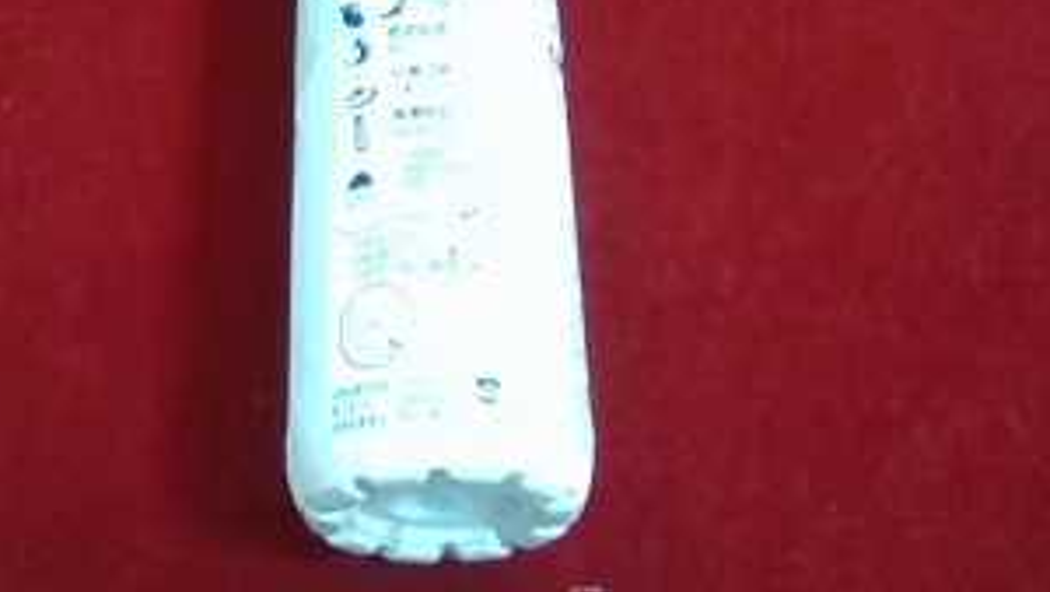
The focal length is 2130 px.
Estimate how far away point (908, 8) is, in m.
0.422
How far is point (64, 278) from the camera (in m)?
0.386
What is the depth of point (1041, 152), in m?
0.405
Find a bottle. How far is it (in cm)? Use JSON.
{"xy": [439, 366], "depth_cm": 32.9}
